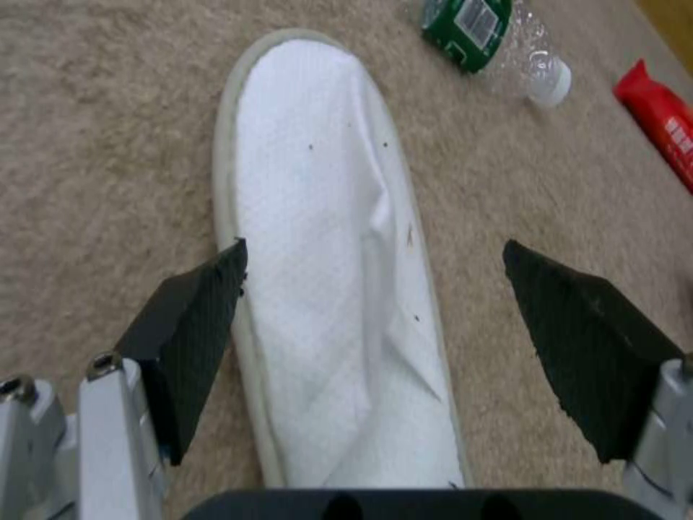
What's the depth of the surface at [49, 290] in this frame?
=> 11.7 cm
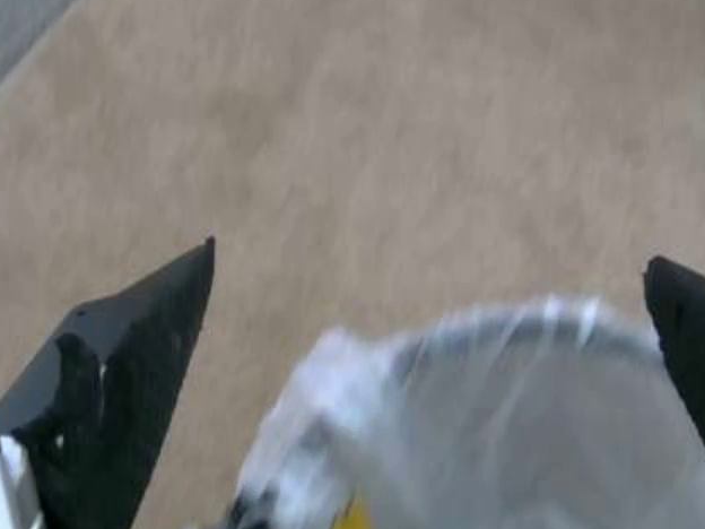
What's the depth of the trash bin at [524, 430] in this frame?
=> 22.1 cm
